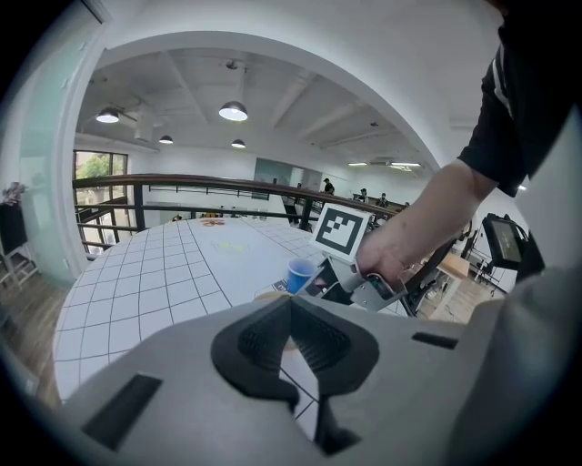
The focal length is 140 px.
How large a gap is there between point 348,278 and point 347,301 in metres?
0.07

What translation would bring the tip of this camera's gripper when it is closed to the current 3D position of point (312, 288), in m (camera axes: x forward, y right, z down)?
(0.081, 0.026, 0.033)

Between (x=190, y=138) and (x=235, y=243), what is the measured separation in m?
5.89

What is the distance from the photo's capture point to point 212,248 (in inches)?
18.26

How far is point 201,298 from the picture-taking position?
0.868 feet

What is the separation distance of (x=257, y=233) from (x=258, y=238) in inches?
2.34

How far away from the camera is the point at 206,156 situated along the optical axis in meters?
4.38

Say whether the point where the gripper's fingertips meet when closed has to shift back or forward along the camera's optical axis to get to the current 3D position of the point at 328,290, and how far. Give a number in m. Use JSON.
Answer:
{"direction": "forward", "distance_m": 0.073}

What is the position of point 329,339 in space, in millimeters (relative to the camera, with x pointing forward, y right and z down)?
(64, 23, 63)

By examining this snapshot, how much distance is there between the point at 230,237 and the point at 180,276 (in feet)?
0.96

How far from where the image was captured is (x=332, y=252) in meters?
0.16

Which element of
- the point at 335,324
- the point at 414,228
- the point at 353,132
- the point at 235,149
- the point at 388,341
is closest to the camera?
the point at 388,341

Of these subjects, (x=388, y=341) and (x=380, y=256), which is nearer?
(x=388, y=341)

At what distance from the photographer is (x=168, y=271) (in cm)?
29.8

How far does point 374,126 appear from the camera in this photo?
10.112ft

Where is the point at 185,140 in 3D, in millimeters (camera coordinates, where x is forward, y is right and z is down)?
(3773, -3893, -3327)

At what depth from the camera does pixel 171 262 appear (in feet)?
1.09

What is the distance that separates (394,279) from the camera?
144mm

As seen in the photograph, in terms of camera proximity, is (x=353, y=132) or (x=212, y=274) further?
(x=353, y=132)

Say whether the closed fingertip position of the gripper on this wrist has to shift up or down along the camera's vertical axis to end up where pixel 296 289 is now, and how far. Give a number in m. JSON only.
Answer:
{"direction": "down", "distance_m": 0.091}

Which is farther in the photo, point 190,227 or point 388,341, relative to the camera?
point 190,227

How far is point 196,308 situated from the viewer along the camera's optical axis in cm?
23.4

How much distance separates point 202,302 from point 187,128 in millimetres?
6208

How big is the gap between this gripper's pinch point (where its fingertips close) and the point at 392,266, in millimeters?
127

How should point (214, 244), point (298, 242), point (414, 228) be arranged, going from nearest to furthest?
1. point (414, 228)
2. point (214, 244)
3. point (298, 242)

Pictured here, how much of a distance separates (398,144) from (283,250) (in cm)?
541.5

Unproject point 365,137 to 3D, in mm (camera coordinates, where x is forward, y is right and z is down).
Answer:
(3804, 2590, -3165)
